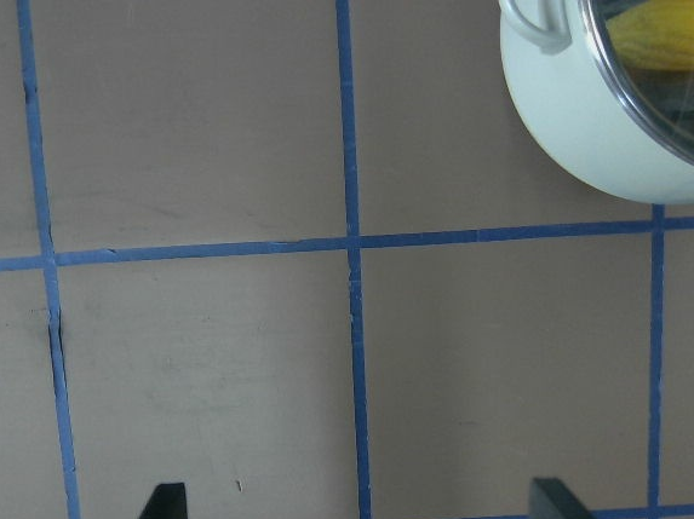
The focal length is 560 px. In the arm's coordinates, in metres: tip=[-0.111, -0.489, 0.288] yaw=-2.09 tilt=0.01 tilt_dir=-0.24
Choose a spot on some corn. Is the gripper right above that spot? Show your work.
Corn: pixel (652, 35)
Spot straight below the gripper: (326, 330)
Offset right in the image ~ 0.197 m
Offset up in the image ~ 0.195 m
Image right, in the arm's axes = (cos(yaw), sin(yaw)) = (cos(-2.09), sin(-2.09)) = (-0.496, -0.868)
Image up, in the arm's axes = (-sin(yaw), cos(yaw)) = (0.868, -0.496)
Move = offset right * image right + offset up * image up = 0.197 * (-0.496, -0.868) + 0.195 * (0.868, -0.496) = (0.072, -0.268) m
New position = tip + move = (-0.111, -0.489) + (0.072, -0.268) = (-0.039, -0.757) m
Length of the move = sqrt(0.072**2 + (-0.268)**2) = 0.278 m
Lined up (within 0.02 m)? 0.278 >= 0.02, so no
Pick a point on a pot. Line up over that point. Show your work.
Pot: pixel (609, 114)
Spot straight below the gripper: (326, 330)
Offset right in the image ~ 0.156 m
Offset up in the image ~ 0.141 m
Image right, in the arm's axes = (cos(yaw), sin(yaw)) = (cos(-2.09), sin(-2.09)) = (-0.496, -0.868)
Image up, in the arm's axes = (-sin(yaw), cos(yaw)) = (0.868, -0.496)
Move = offset right * image right + offset up * image up = 0.156 * (-0.496, -0.868) + 0.141 * (0.868, -0.496) = (0.045, -0.205) m
New position = tip + move = (-0.111, -0.489) + (0.045, -0.205) = (-0.066, -0.694) m
Length of the move = sqrt(0.045**2 + (-0.205)**2) = 0.210 m
Already lined up (within 0.02 m)? 0.210 >= 0.02, so no
